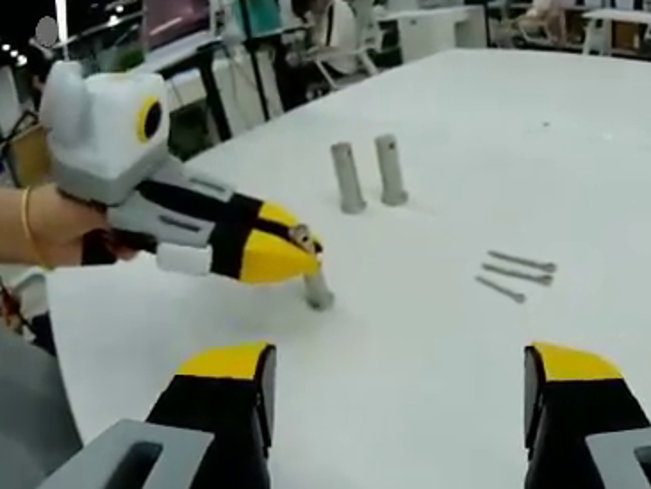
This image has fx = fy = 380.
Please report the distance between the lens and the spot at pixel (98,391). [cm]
23.0 cm
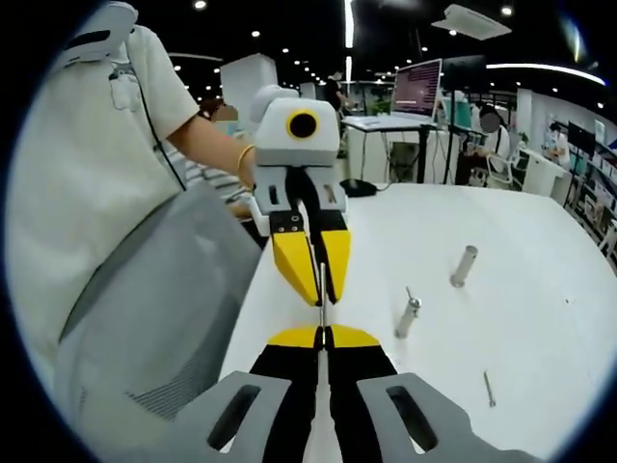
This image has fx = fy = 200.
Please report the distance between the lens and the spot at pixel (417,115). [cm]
56.2 cm
